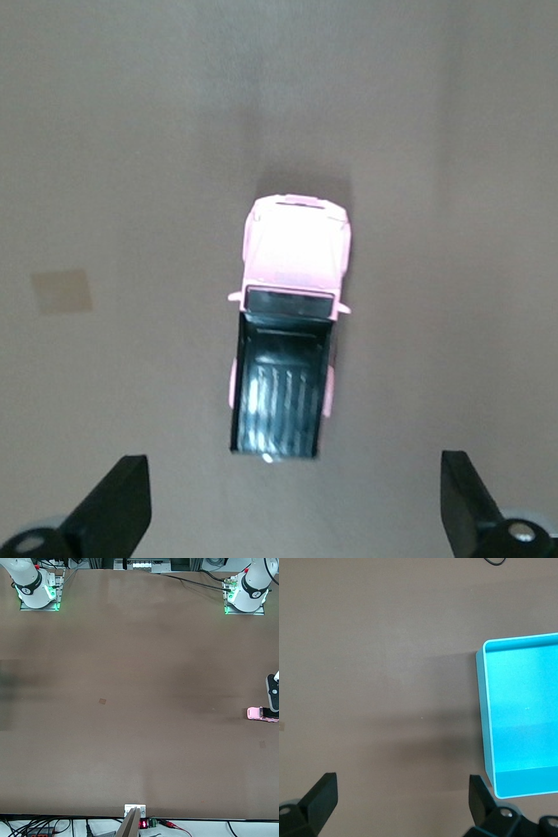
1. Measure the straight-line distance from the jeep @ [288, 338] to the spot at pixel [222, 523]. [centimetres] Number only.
14.6
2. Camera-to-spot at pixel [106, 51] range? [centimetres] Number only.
24.7
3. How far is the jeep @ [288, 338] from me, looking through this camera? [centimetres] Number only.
22.7
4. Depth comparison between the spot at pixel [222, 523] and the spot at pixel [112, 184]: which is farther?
spot at pixel [222, 523]
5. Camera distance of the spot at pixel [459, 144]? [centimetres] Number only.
24.4
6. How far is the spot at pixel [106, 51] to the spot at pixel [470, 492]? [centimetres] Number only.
24.6
